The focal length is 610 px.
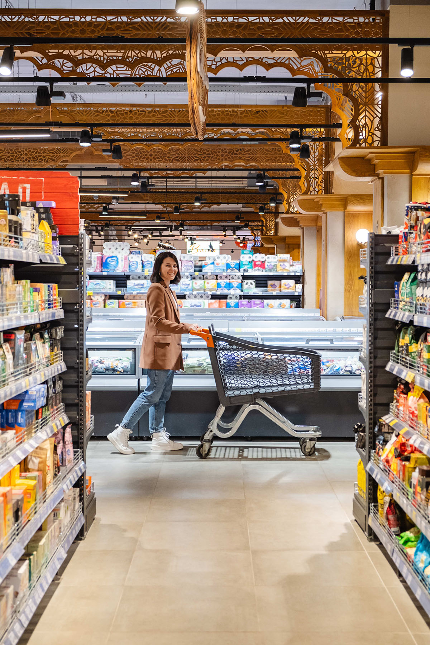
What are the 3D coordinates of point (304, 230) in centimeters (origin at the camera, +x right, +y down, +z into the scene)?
(249, -255, 1695)

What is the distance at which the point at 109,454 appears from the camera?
571 centimetres

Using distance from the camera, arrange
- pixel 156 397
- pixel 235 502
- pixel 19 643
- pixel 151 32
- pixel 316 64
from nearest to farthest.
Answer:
pixel 19 643, pixel 235 502, pixel 156 397, pixel 151 32, pixel 316 64

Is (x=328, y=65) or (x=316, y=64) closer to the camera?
(x=328, y=65)

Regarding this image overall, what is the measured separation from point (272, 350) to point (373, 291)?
169cm

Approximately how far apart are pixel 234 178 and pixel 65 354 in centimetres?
1210

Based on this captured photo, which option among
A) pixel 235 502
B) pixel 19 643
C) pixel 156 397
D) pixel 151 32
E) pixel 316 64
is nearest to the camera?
pixel 19 643

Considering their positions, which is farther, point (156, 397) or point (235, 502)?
point (156, 397)

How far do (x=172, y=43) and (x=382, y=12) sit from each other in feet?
10.1

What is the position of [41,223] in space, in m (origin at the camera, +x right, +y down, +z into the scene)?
(-0.99, -0.57, 3.49)

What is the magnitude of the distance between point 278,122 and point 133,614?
388 inches

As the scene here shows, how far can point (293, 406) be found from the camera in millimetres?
6066

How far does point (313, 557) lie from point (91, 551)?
4.31 ft

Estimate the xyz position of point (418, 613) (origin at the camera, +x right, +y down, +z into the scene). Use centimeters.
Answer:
(98, 140, 294)

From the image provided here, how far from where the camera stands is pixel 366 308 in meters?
3.86

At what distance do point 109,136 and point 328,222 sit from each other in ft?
16.0

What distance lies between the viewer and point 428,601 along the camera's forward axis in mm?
2656

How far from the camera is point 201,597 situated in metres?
3.08

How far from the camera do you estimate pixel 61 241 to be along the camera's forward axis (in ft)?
12.7

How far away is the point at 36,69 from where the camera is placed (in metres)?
10.9

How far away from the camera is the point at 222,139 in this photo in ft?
35.7

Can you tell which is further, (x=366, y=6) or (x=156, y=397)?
(x=366, y=6)

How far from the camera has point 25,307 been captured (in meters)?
3.00
